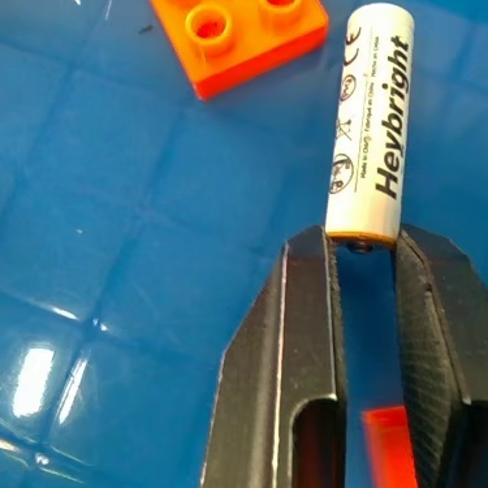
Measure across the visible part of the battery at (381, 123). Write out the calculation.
True size ≈ 1.4 cm
Edges: (337, 120), (406, 126)
Size in the image = sqrt((406 - 337)^2 + (126 - 120)^2) = 69 px
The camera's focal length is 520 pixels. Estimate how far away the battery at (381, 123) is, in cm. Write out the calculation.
Depth = focal length * true size / size in the image = 520 * 1.4 / 69 = 10.6 cm
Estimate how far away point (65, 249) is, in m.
0.11
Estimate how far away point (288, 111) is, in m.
0.12
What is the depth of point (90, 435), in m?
0.10
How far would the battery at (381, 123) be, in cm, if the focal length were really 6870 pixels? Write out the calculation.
Depth = focal length * true size / size in the image = 6870 * 1.4 / 69 = 139.4 cm
